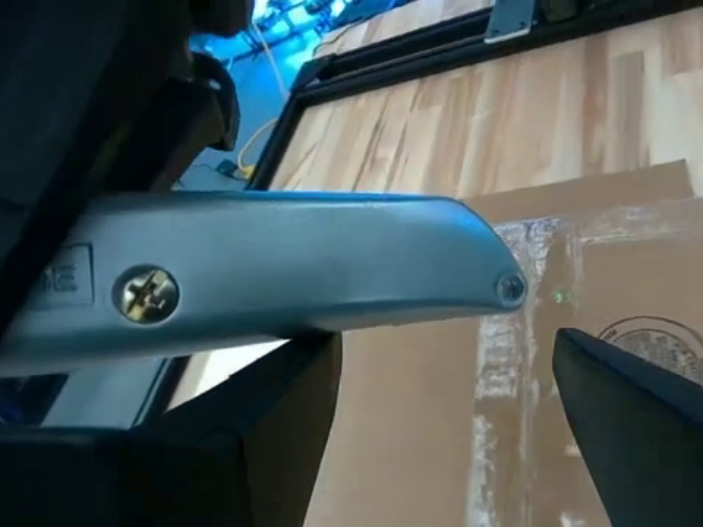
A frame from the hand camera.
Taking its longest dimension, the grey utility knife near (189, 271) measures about 8.4 centimeters.
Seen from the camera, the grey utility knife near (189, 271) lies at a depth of 8.4 centimeters.
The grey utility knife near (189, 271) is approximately 2.8 centimeters in width.
